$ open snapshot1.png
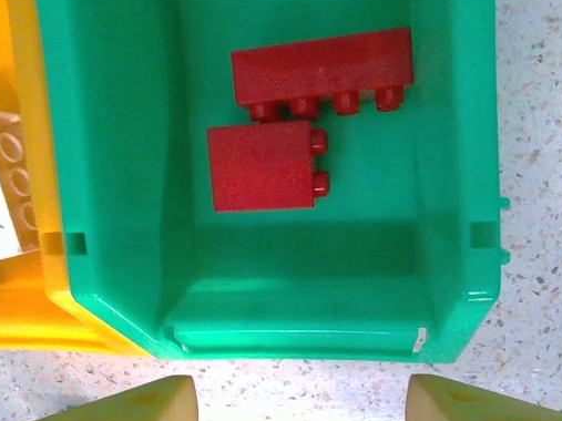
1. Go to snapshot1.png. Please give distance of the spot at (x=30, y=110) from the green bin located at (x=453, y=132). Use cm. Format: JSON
{"value_cm": 11.9}
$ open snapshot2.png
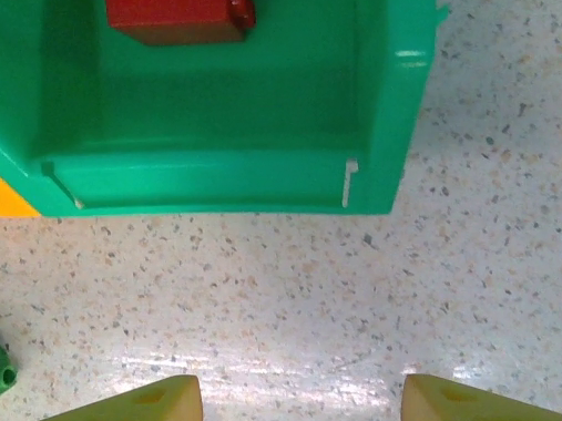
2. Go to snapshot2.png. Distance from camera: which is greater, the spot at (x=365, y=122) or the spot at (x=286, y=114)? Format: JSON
{"value": "spot at (x=286, y=114)"}
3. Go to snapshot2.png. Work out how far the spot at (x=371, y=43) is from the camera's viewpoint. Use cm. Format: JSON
{"value_cm": 11.3}
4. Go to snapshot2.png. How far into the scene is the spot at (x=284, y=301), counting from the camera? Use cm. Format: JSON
{"value_cm": 18.1}
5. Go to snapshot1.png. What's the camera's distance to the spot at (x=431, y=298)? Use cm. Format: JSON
{"value_cm": 15.0}
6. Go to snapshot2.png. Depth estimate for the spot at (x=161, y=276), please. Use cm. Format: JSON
{"value_cm": 18.6}
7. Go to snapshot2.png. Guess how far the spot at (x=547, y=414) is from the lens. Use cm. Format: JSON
{"value_cm": 6.7}
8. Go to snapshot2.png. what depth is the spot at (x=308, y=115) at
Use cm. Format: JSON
{"value_cm": 16.6}
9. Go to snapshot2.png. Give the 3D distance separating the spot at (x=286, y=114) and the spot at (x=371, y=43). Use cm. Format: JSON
{"value_cm": 5.8}
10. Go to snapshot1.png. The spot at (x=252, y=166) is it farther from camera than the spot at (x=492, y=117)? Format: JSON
{"value": true}
